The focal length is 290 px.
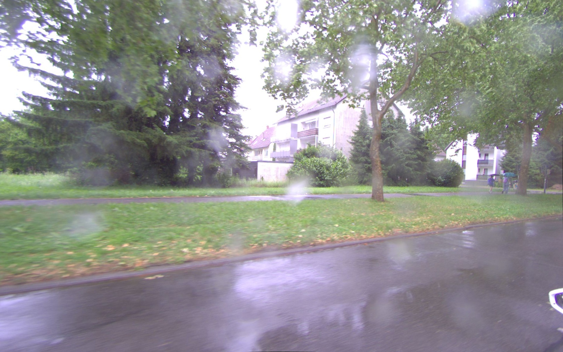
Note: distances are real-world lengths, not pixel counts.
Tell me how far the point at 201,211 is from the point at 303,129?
38.8 meters

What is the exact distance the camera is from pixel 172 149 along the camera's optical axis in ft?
60.3

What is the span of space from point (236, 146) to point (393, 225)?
18486 mm

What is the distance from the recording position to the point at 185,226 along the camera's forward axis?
674 cm

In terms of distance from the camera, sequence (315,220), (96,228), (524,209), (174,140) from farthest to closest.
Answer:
(174,140) > (524,209) > (315,220) > (96,228)

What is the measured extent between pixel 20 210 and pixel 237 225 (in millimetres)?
5408

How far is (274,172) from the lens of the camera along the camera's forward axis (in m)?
32.3

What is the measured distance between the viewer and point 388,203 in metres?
12.0

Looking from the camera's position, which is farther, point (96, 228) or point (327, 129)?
point (327, 129)

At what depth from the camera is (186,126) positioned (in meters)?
21.6

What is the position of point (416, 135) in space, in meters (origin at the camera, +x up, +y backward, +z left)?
(5.41, -38.55, -17.77)

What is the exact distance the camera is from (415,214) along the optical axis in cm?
975

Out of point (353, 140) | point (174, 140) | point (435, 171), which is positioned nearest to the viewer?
point (174, 140)

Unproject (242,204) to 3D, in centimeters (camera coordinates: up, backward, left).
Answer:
(-84, -949, 136)

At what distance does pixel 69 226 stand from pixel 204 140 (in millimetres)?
15572

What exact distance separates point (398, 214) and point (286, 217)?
4132mm

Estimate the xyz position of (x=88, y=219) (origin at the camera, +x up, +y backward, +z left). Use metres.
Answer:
(-0.89, -6.38, 4.30)

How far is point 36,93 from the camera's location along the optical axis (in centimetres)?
1713

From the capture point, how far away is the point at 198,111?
83.4 feet

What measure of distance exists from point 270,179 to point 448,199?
647 inches

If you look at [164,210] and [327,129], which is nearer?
[164,210]

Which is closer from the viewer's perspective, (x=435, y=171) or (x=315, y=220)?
(x=315, y=220)

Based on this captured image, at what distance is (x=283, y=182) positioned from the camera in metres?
27.8
